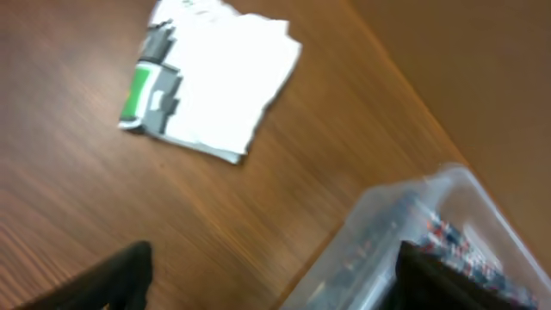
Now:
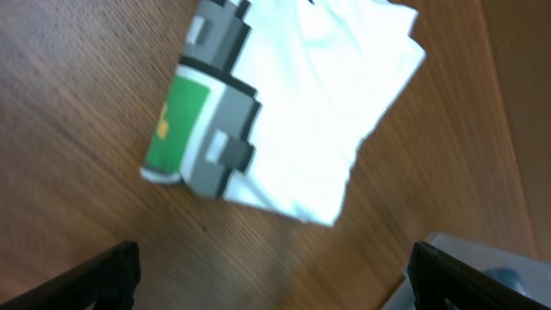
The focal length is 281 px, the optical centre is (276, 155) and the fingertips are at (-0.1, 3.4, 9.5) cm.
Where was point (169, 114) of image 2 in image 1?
[131, 87]
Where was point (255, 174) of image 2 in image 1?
[179, 114]
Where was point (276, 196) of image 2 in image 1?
[199, 132]
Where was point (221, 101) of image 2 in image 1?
[158, 75]
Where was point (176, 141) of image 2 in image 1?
[134, 100]
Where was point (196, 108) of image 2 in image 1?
[143, 80]
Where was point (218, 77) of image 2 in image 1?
[156, 63]
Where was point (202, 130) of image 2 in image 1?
[148, 92]
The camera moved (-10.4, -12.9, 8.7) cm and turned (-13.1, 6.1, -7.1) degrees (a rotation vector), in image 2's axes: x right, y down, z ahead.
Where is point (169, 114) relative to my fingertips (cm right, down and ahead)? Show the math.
In image 1: (131, 87)
Lens distortion: small
Corrected for the turn = (131, 87) rotated by (13.1, -6.1, 7.1) degrees = (89, -17)
Parallax in y = -17 - 114 = -131 px
Pixels from centre = -17 - 155 = -172 px
Depth = (focal length * move down - pixels from centre * move ahead) / parallax = (281 * (-12.9) - (-172) * 8.7) / (-131) = (-3624.9 - (-1496.4)) / (-131) = -2128.5 / (-131) = 16.2 cm
Right of the camera = (x - centre x) * depth / focal length = (169 - 276) * 16.2 / 281 = -6.2 cm
Down from the camera = (y - centre y) * depth / focal length = (114 - 155) * 16.2 / 281 = -2.4 cm
From the fingertips = (right, down, depth) - fingertips = (-6.2, -2.4, 16.2) - (-0.1, 3.4, 9.5) = (-6.1, -5.8, 6.7) cm
Between the fingers? no
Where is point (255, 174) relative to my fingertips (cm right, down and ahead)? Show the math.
In image 1: (179, 114)
Lens distortion: small
Corrected for the turn = (179, 114) rotated by (13.1, -6.1, 7.1) degrees = (147, 26)
Parallax in y = 26 - 174 = -148 px
Pixels from centre = 26 - 155 = -129 px
Depth = (focal length * move down - pixels from centre * move ahead) / parallax = (281 * (-12.9) - (-129) * 8.7) / (-148) = (-3624.9 - (-1122.3)) / (-148) = -2502.6 / (-148) = 16.9 cm
Right of the camera = (x - centre x) * depth / focal length = (255 - 276) * 16.9 / 281 = -1.3 cm
Down from the camera = (y - centre y) * depth / focal length = (174 - 155) * 16.9 / 281 = 1.1 cm
From the fingertips = (right, down, depth) - fingertips = (-1.3, 1.1, 16.9) - (-0.1, 3.4, 9.5) = (-1.2, -2.3, 7.4) cm
Between the fingers? no
